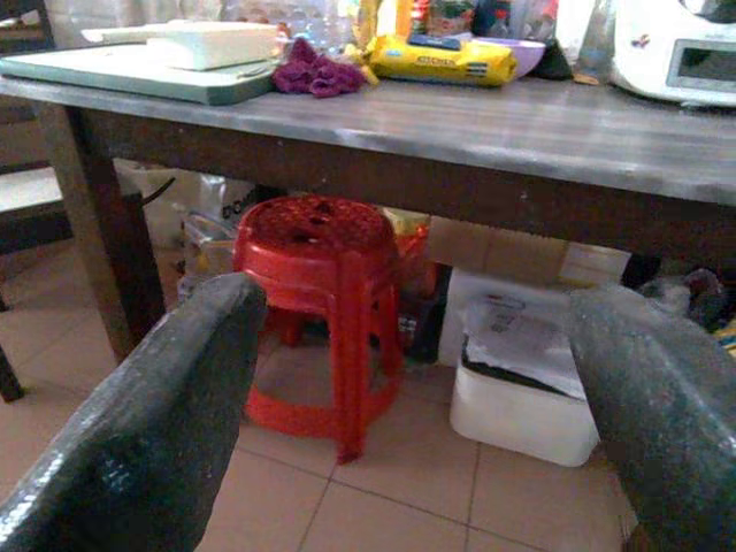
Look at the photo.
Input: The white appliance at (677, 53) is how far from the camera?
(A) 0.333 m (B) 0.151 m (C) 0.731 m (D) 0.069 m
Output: (C) 0.731 m
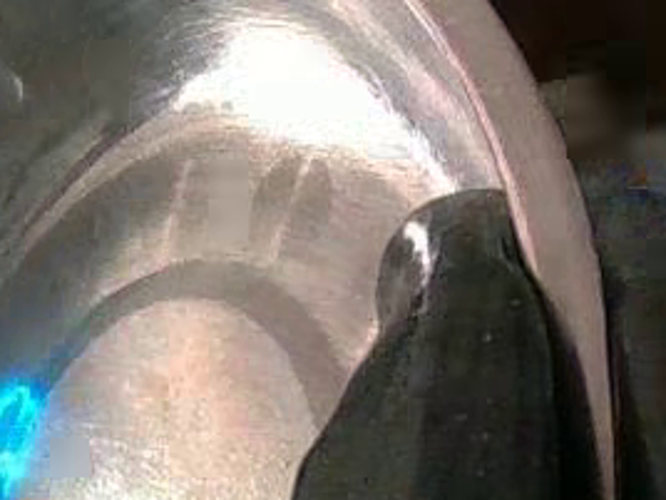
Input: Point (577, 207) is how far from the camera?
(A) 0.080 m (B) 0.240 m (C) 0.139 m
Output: (A) 0.080 m
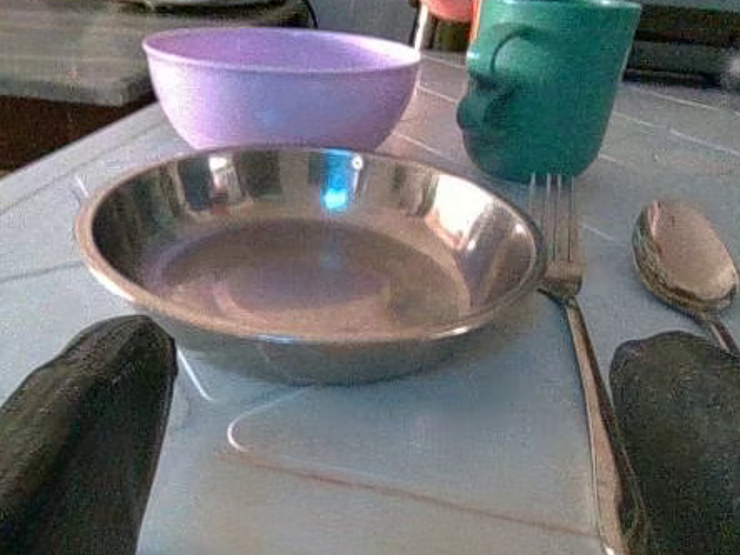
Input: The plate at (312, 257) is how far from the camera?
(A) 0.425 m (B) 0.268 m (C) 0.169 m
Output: (B) 0.268 m
